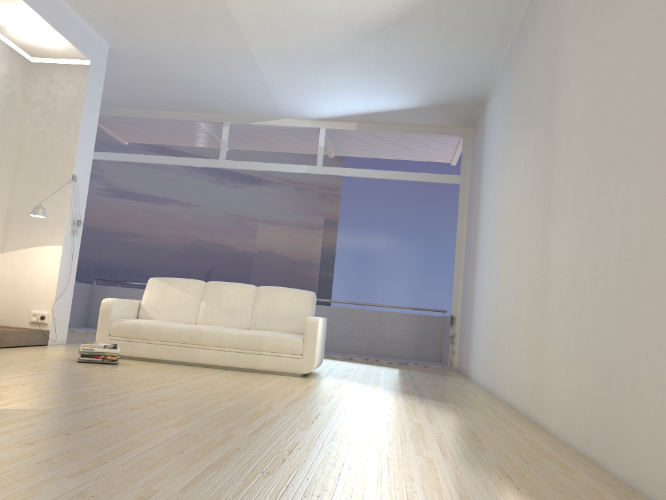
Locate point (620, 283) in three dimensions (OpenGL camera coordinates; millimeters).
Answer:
(1312, -153, -2635)

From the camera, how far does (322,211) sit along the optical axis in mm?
8785

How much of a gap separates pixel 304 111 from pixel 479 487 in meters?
7.14

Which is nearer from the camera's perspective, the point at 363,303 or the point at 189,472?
the point at 189,472

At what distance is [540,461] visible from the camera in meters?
2.69

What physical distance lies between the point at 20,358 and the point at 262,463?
11.6 ft

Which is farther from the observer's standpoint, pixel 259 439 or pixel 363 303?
pixel 363 303

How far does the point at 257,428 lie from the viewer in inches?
112

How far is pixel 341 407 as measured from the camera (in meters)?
3.76

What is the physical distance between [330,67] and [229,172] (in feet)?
25.9

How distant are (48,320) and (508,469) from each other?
5.38m

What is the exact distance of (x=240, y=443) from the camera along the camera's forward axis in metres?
2.50

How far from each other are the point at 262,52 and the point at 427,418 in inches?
190

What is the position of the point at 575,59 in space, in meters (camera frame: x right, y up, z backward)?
(1.52, 1.20, -3.63)

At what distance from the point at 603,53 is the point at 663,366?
1.79 meters

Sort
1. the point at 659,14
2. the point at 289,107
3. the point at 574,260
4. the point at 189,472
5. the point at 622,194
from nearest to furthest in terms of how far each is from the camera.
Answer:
1. the point at 189,472
2. the point at 659,14
3. the point at 622,194
4. the point at 574,260
5. the point at 289,107

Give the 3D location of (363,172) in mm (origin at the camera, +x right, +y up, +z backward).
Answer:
(470, 1182, -8775)

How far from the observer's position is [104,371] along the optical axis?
14.7 feet

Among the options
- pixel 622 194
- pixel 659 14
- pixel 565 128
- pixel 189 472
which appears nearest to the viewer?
pixel 189 472

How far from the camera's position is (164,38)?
21.8 feet

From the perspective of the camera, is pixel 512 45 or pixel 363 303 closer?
pixel 512 45

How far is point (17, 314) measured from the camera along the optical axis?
6.30 meters

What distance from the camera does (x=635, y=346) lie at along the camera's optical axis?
2418mm
